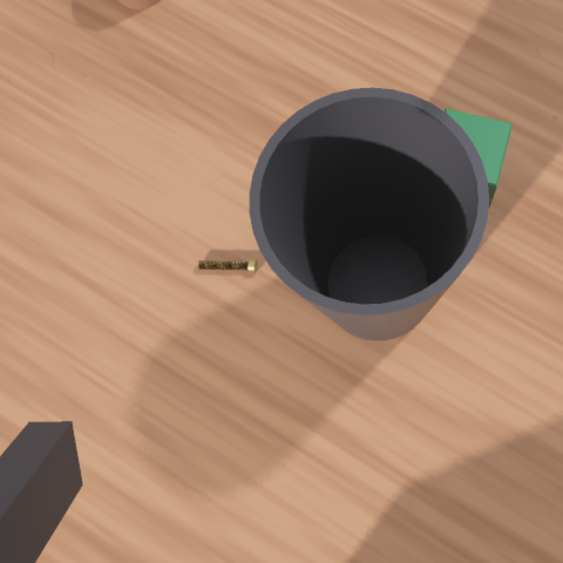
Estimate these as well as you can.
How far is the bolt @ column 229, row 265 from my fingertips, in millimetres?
~192 mm
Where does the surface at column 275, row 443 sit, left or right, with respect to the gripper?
Left
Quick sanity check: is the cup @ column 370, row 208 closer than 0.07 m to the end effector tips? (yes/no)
No
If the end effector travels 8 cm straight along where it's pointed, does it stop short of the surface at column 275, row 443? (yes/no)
Yes
